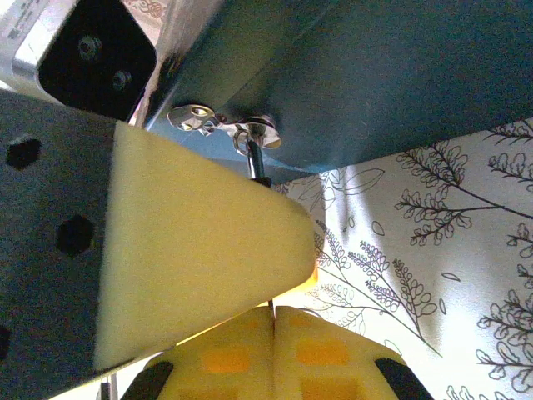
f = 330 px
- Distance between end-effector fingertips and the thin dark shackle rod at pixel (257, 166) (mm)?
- 48mm
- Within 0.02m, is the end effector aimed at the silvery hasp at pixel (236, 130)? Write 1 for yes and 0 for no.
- 0
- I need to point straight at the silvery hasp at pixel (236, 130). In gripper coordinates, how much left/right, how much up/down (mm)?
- left by 11mm and up by 48mm
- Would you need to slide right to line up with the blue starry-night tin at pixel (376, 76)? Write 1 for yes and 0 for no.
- 1
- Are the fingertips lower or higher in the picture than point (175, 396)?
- higher
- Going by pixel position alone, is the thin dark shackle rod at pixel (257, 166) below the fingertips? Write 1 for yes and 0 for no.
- 0
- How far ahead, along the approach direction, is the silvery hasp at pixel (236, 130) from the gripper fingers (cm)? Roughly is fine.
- 3cm
